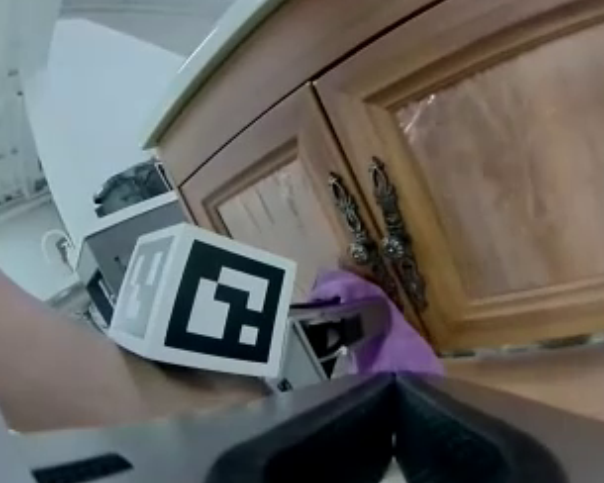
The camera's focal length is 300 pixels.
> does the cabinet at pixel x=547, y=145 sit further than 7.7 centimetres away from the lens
Yes
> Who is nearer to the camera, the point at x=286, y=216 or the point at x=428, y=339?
The point at x=428, y=339 is closer to the camera.
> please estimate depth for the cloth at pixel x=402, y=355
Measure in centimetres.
24.6 centimetres, roughly.
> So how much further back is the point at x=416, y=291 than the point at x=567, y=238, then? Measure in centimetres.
9.5 centimetres farther.
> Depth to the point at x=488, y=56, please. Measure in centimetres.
I'd estimate 14.6 centimetres.
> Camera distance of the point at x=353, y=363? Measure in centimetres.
Maybe 25.5 centimetres.
